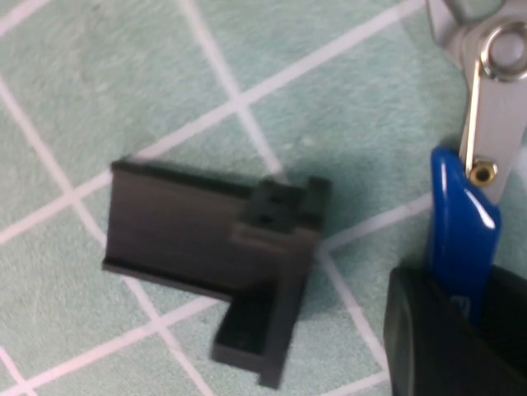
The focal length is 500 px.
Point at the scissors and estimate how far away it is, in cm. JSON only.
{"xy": [487, 47], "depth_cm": 9.5}
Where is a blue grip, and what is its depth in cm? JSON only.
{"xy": [465, 220], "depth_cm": 10.5}
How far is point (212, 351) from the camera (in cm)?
10.7
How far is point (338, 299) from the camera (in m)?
0.128
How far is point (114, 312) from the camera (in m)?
0.138
